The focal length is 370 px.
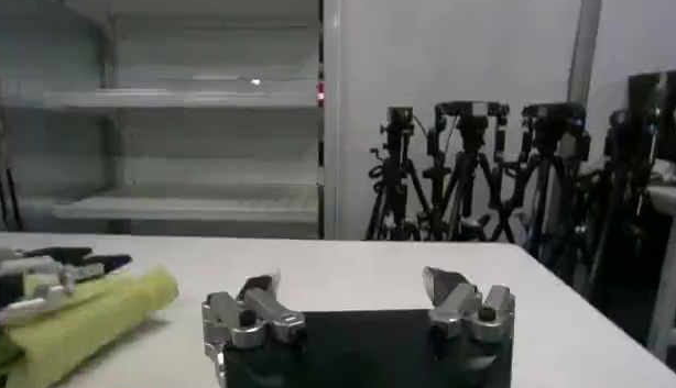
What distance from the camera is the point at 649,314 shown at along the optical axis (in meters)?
1.260

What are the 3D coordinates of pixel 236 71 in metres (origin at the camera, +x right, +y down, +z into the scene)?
(-0.416, -0.499, 1.510)

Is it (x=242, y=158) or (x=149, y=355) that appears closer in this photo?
(x=149, y=355)

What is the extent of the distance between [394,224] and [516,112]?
90.2 centimetres

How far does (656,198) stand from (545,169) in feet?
1.237

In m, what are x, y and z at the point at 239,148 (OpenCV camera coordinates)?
(-0.408, -0.186, 1.528)

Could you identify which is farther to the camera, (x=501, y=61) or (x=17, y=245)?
(x=501, y=61)

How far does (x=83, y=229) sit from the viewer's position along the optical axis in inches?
54.69

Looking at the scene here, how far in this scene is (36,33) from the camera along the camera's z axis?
47.18 inches

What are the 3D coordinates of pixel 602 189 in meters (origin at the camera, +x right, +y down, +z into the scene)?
(0.968, -0.016, 1.298)

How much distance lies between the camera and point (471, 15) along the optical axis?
1559 millimetres

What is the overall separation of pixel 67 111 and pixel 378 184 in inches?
44.72

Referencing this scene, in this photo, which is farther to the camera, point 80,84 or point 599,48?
point 599,48

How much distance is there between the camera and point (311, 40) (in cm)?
147.5

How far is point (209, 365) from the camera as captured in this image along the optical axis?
13.95 inches

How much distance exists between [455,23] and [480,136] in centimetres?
63.4

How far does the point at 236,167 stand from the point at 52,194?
627 millimetres

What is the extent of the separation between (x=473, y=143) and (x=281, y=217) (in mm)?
696

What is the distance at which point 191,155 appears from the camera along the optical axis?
1.541m

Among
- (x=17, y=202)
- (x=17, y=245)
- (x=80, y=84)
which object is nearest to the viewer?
(x=17, y=245)

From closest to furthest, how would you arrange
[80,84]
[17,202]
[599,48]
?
[17,202]
[80,84]
[599,48]

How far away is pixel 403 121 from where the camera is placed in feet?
3.673

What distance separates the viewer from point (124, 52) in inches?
59.53
